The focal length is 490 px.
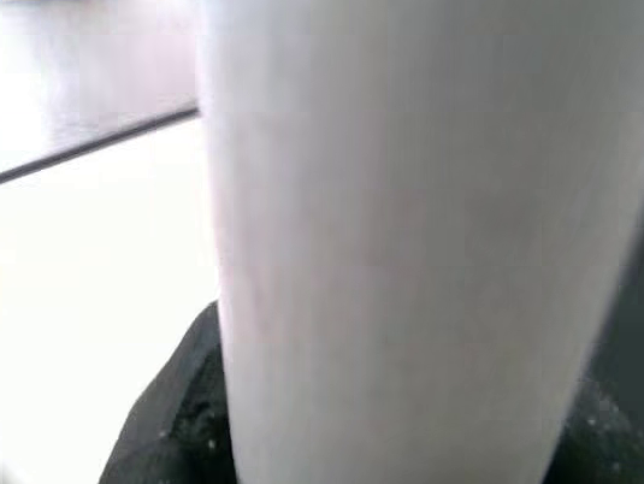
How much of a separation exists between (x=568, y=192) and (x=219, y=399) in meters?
0.05

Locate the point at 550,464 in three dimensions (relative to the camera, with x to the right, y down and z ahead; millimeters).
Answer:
(28, 27, 61)

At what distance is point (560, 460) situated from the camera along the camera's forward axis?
60 mm

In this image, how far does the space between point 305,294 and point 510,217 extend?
2.3cm

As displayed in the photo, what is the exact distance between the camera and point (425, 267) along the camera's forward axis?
0.05 metres

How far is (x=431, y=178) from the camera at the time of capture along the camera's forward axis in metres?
0.05

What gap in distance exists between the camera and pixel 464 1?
1.58 inches

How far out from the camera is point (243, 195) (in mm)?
55

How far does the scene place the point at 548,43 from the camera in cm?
4.2

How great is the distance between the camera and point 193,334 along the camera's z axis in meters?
0.07

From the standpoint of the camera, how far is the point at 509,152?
0.149ft

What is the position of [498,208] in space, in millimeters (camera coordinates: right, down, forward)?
(17, -3, 48)

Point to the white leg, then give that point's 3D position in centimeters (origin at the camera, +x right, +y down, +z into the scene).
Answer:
(407, 223), at (0.8, -0.2, 4.8)
